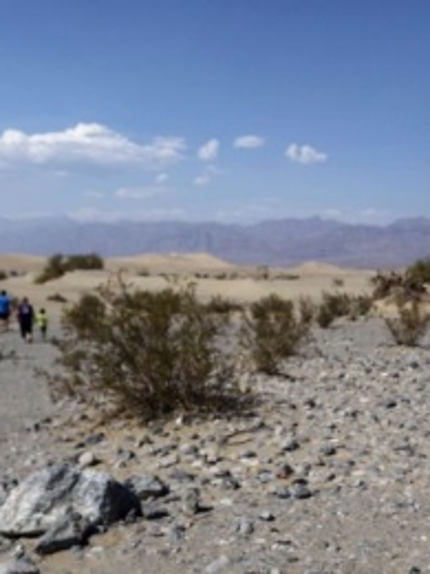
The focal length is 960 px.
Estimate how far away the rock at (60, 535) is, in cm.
598.8
